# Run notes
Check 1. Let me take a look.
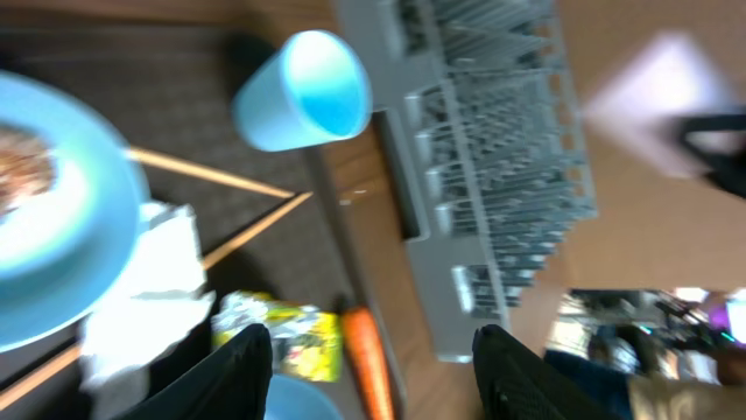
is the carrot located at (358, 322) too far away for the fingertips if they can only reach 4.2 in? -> yes
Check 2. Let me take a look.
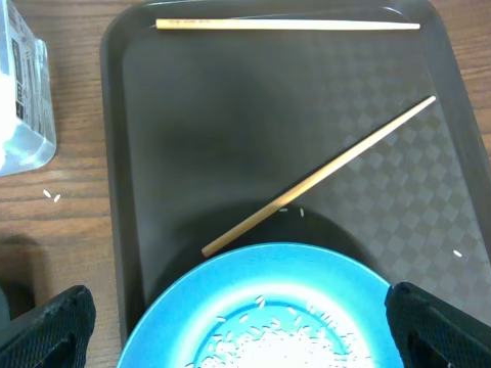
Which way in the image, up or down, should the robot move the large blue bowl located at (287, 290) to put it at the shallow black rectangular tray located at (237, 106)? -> up
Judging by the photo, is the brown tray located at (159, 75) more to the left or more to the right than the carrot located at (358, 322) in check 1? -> left
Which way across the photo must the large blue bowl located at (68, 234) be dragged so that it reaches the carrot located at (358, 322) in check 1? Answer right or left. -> right
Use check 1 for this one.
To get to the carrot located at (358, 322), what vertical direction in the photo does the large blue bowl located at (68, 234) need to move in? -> down
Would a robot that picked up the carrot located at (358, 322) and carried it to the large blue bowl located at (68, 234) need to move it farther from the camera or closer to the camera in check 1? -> closer
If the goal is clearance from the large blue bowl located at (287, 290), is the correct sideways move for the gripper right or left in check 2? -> left
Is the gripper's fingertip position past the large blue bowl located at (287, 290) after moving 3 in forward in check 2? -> no
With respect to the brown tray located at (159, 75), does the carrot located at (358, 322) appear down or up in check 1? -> down
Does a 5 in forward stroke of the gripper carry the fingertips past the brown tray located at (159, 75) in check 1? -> no
